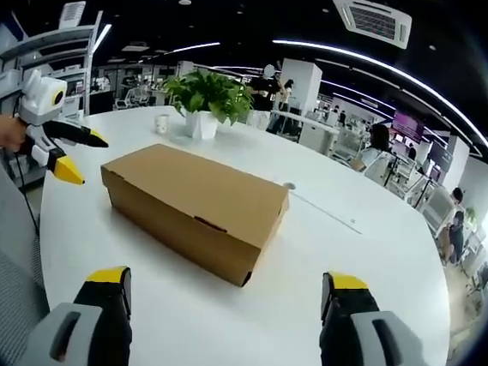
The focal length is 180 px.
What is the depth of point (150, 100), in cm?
456.9
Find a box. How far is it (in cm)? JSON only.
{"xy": [217, 214], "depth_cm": 20.6}
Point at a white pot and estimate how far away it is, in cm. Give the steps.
Pixel: (202, 124)
Edges: (186, 125), (217, 125)
Size in pixels = 217 - 186 = 31 px
Actual size ≈ 13.5 cm
Depth = focal length * actual size / size in pixels = 180 * 13.5 / 31 = 78.4 cm
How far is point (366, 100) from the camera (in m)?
4.438
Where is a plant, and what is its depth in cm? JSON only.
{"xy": [221, 95], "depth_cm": 65.1}
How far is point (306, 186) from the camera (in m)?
0.525
